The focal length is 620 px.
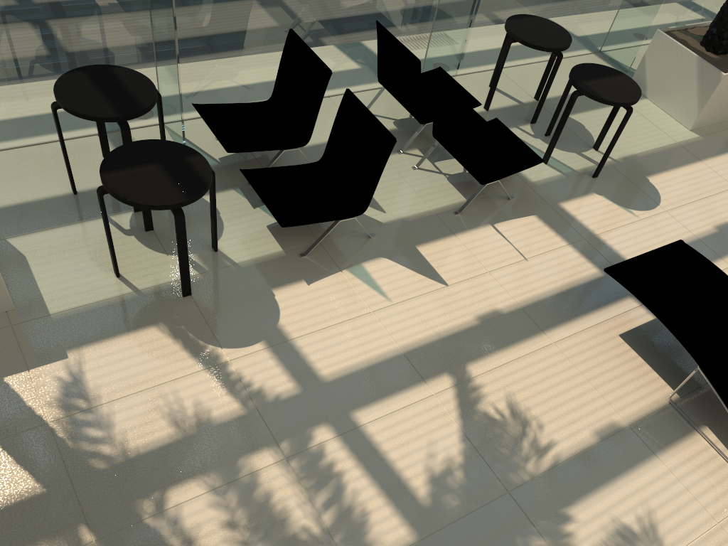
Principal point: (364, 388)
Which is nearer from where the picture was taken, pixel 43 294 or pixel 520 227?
pixel 43 294

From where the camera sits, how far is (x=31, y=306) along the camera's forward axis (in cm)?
411

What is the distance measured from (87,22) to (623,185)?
16.2 feet

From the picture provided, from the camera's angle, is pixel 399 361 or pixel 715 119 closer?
pixel 399 361

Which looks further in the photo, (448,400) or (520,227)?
(520,227)

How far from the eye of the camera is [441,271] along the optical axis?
16.3 feet

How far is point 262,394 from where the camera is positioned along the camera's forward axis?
157 inches

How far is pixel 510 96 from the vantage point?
6838 millimetres

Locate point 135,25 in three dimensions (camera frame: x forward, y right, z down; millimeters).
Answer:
(4784, -1764, -2797)

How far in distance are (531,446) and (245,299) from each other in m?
2.24

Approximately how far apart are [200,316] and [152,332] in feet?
1.13

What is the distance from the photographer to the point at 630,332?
4.92 metres

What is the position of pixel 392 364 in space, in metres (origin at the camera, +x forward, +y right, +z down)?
(4.32, 0.20, -0.17)

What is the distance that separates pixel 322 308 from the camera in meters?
4.53

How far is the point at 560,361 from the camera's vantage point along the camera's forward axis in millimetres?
4602

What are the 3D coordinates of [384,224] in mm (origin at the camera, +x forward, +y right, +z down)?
(5201, 176, -1377)

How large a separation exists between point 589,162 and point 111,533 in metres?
5.62

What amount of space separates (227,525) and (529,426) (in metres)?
2.09

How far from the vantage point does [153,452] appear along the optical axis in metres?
3.64

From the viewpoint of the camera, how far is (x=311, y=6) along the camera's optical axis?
17.8 feet

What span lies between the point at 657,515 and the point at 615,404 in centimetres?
86

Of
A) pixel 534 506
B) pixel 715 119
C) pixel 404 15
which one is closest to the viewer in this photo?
pixel 534 506

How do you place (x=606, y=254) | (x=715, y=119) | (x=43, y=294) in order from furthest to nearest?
1. (x=715, y=119)
2. (x=606, y=254)
3. (x=43, y=294)
